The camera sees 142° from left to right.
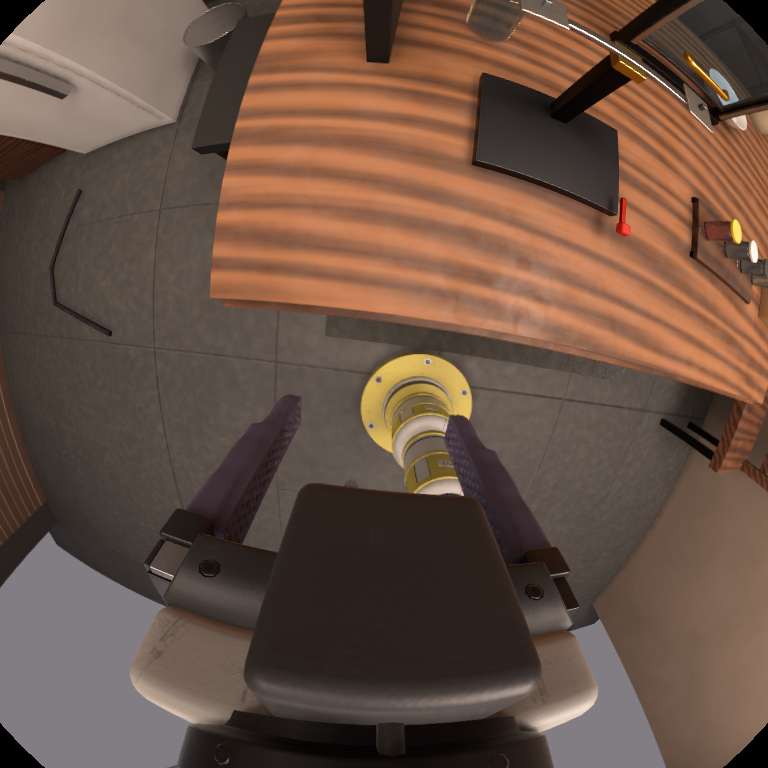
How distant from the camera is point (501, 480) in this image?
0.108 metres

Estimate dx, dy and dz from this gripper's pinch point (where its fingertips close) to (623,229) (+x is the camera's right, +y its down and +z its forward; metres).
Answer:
(0.309, -0.215, 0.106)

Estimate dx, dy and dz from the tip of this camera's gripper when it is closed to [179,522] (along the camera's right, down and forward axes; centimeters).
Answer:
(-4.8, 1.7, -10.5)

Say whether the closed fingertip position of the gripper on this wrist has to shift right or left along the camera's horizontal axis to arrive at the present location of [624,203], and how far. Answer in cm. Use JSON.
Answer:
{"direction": "right", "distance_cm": 32.0}

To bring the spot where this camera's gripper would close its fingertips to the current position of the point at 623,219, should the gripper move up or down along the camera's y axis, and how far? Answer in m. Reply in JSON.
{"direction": "up", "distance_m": 0.233}

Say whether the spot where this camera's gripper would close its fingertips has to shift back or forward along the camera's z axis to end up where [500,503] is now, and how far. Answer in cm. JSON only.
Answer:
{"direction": "back", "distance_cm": 7.1}

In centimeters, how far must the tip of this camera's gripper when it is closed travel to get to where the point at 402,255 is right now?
24.3

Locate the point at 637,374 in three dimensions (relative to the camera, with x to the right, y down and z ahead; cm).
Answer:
(123.9, -4.6, 115.4)

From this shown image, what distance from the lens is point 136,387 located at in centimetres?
114.2

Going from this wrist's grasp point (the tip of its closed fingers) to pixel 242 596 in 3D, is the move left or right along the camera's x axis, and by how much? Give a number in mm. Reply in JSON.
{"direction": "left", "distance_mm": 21}

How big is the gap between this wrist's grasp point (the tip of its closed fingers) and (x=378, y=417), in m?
0.985

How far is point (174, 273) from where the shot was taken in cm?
98.7

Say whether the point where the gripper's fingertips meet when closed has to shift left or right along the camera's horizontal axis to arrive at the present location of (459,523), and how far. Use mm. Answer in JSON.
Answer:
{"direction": "right", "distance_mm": 17}

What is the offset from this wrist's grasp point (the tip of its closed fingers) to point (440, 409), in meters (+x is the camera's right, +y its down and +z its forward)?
(0.173, 0.056, 0.735)

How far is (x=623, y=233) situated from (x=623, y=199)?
51 mm

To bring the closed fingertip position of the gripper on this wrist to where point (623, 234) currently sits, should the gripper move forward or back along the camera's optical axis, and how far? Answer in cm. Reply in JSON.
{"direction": "forward", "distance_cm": 11.3}

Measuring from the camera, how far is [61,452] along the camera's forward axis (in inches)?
50.73

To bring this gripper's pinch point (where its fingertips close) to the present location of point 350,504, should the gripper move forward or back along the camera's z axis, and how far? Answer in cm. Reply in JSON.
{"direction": "back", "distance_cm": 12.3}
